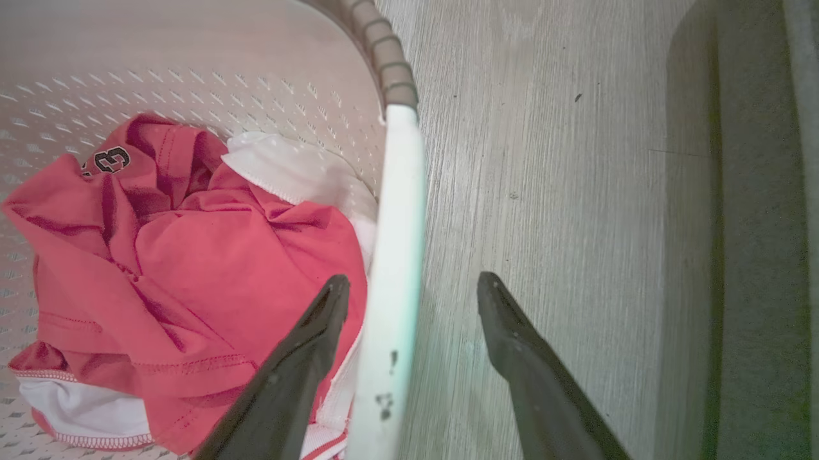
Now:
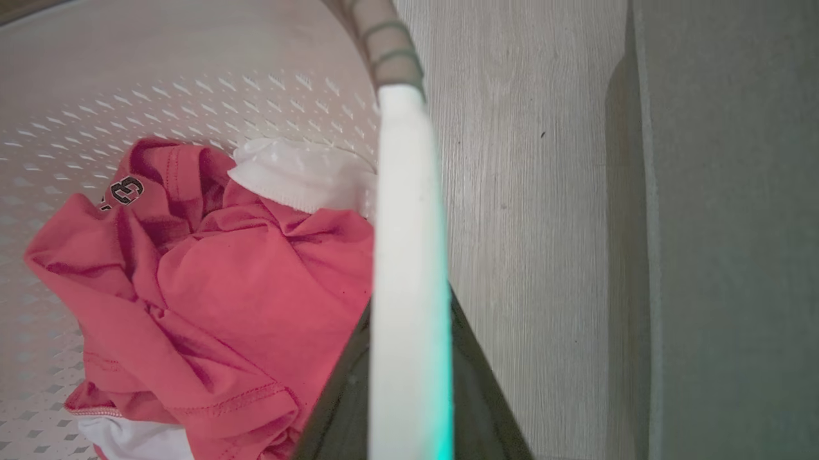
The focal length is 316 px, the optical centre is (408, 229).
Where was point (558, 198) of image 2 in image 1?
[595, 192]
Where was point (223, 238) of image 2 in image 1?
moved
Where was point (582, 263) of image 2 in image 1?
[625, 294]
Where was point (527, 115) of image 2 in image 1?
[557, 68]
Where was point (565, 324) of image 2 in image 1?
[594, 387]
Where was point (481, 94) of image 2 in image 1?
[493, 33]
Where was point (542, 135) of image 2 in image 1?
[576, 98]
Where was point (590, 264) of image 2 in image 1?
[637, 296]
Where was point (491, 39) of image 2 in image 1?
out of view
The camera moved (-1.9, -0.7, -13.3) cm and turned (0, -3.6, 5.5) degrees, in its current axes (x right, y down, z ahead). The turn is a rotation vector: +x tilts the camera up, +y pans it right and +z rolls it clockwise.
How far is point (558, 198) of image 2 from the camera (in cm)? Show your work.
Match in image 1: (595, 192)
Lens distortion: small
Without the rotation = (595, 192) rotated by (0, 3.6, -5.5) degrees = (618, 171)
Disparity in x = 618 - 558 = 60 px
Pixels from centre = 618 - 408 = 210 px
Depth = (focal length * move right - pixels from centre * move ahead) / disparity = (316 * (-1.9) - 210 * (-13.3)) / 60 = (-600.4 - (-2793)) / 60 = 2192.6 / 60 = 36.5 cm
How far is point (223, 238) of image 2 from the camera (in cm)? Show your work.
Match in image 1: it moved, so can't triangulate
Depth by eye ≈ 17.6 cm
